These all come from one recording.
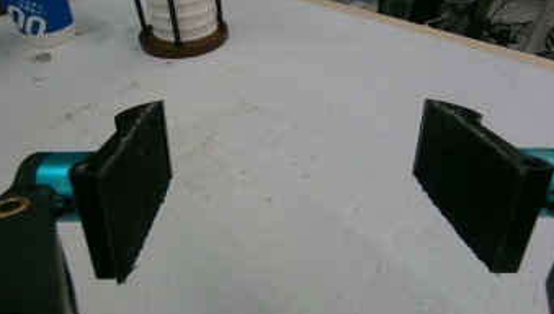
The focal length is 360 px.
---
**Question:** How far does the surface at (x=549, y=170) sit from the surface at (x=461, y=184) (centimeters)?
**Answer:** 2.3 centimeters

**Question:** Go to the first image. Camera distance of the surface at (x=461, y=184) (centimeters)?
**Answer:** 9.2 centimeters

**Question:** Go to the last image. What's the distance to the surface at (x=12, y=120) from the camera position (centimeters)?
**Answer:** 30.7 centimeters

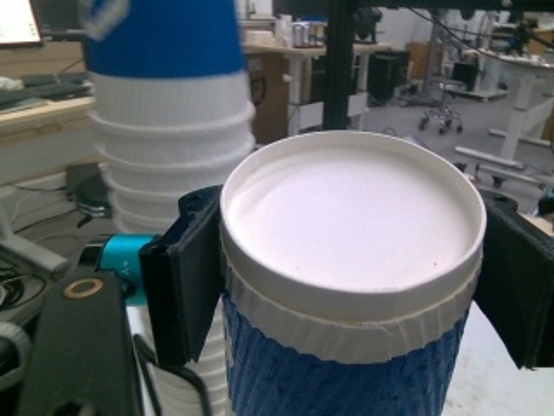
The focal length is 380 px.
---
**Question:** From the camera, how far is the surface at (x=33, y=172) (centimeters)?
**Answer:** 168.7 centimeters

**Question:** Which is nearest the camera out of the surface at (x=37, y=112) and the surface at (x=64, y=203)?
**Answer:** the surface at (x=37, y=112)

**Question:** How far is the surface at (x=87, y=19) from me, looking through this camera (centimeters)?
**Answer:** 16.6 centimeters

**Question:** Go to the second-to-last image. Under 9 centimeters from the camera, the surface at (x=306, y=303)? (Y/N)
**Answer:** N

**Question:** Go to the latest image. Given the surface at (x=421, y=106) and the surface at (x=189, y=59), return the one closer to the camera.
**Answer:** the surface at (x=189, y=59)

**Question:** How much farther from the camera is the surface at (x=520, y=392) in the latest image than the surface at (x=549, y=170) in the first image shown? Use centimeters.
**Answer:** 26.7 centimeters

